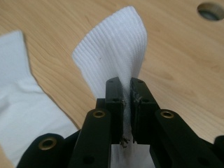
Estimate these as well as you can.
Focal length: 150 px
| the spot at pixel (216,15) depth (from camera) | 11.2 inches |
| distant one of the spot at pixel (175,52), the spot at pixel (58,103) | The spot at pixel (175,52) |
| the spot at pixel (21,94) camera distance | 8.2 inches |
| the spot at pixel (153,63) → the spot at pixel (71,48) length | 5.3 inches |
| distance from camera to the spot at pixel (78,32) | 10.3 inches |
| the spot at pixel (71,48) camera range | 9.7 inches |
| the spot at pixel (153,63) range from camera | 9.2 inches |
